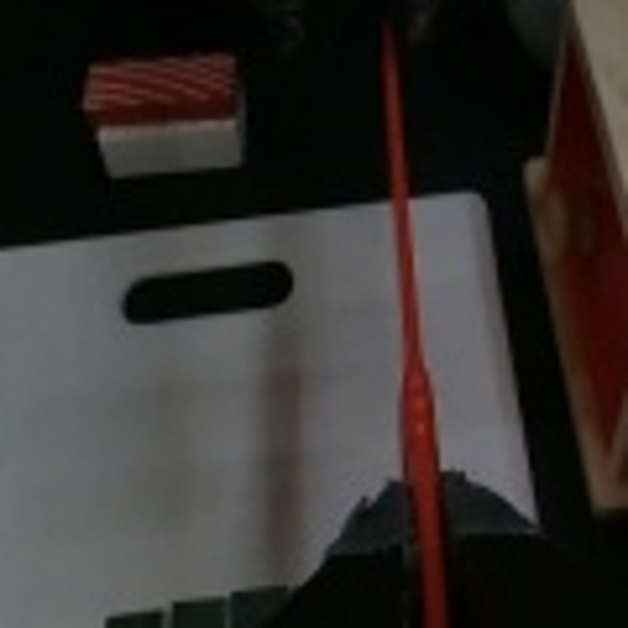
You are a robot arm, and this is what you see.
Estimate the camera's range to the white cutting board @ (7, 489). Give it in inches.

Approx. 14.1 inches.

How far is pixel (49, 520) from me, looking through this camera in inches?

Approx. 13.7 inches.

what is distance between the white cutting board @ (7, 489) and pixel (578, 264)
Give it in inches.

Approx. 10.0 inches.

What depth would a depth sensor at the camera report for pixel (583, 484) in inches?

Approx. 13.0 inches.

